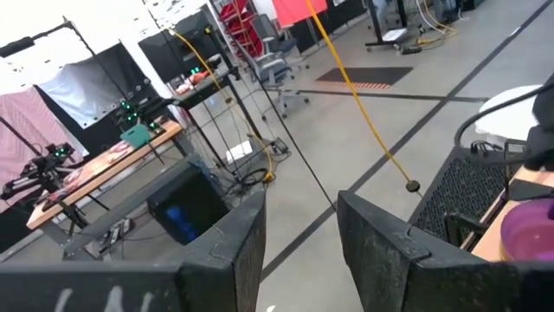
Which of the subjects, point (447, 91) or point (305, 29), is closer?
point (447, 91)

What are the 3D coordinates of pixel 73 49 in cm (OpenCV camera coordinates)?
(-227.1, -120.0, 305.2)

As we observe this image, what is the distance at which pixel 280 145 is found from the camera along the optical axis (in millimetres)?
2909

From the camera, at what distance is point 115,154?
230.2cm

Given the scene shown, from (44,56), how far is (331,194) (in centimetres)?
336.3

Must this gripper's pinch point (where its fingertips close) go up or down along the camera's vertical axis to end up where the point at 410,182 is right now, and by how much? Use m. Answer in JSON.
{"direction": "down", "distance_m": 0.092}

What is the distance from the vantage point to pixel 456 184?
0.969m

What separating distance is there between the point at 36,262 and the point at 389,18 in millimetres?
5580

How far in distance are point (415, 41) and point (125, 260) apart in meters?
4.078

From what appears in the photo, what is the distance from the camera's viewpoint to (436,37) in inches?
133.77

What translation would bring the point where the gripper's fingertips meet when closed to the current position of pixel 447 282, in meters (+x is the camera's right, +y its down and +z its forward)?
(0.019, 0.003, -0.061)

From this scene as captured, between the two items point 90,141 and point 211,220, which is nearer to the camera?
point 211,220

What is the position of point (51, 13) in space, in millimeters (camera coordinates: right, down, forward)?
(-2249, -1434, 2739)

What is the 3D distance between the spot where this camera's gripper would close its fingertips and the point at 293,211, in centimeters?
202.7

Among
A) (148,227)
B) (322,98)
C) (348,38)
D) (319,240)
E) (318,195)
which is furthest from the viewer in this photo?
(348,38)

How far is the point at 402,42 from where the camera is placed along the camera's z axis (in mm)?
3692

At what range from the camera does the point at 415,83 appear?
2829mm

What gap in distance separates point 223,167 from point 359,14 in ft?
14.387

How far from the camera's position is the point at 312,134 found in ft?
9.578

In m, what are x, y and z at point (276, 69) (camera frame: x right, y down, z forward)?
(-0.033, -1.086, 3.421)

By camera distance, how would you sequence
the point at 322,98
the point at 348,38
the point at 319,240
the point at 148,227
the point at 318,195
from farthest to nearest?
the point at 348,38, the point at 322,98, the point at 148,227, the point at 318,195, the point at 319,240

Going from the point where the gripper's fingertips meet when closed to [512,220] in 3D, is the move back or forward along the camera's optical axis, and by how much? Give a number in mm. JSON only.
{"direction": "forward", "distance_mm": 329}

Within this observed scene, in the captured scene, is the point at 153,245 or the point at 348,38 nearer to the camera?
the point at 153,245

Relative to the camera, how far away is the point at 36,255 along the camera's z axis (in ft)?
11.127

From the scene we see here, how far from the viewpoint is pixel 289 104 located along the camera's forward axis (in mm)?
3849

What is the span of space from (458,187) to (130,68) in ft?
12.352

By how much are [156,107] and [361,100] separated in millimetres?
2097
